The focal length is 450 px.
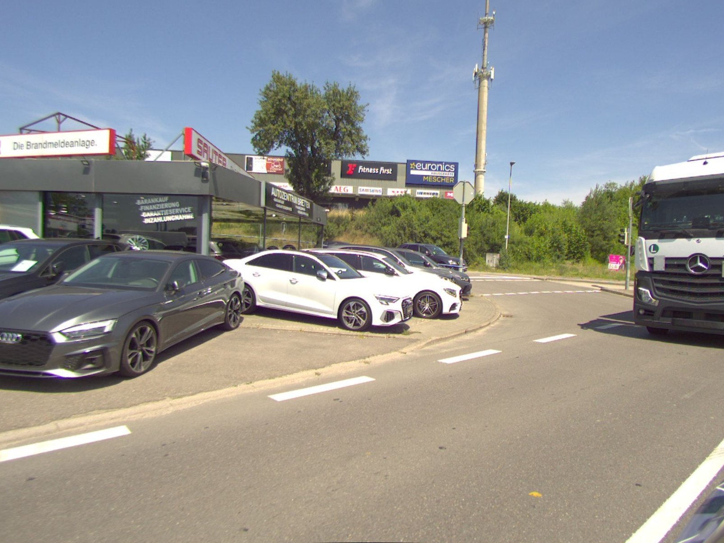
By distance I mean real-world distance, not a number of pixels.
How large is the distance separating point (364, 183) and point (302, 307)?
5146 centimetres

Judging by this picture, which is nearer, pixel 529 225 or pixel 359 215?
pixel 359 215

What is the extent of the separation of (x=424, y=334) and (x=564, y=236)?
3617 cm

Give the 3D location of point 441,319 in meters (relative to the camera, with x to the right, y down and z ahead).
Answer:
(1.97, 1.14, 11.12)

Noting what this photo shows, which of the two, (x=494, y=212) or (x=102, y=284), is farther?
(x=494, y=212)

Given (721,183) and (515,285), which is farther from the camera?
(515,285)

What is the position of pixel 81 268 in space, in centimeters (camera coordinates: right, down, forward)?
(-405, -4, 656)

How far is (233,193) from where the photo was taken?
38.9 ft

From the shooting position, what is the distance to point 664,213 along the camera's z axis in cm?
1037

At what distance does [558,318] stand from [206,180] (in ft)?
33.1

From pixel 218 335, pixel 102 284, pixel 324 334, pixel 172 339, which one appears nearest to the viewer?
pixel 172 339

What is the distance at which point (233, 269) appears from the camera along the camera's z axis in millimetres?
9065

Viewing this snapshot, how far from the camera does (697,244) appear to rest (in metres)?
8.70

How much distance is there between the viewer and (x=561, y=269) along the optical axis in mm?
37867

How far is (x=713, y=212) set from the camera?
10.3m

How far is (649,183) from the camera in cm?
968

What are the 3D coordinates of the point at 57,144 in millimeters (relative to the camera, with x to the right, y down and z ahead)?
(-9153, -3681, 13637)

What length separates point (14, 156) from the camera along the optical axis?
46.7ft

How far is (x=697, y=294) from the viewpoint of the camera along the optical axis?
8.72 m

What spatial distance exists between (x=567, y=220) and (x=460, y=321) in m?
36.3

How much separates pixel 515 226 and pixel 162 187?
35.1 metres

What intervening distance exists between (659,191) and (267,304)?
8.63 meters

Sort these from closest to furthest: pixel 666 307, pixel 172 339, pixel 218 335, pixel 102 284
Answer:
1. pixel 172 339
2. pixel 102 284
3. pixel 218 335
4. pixel 666 307
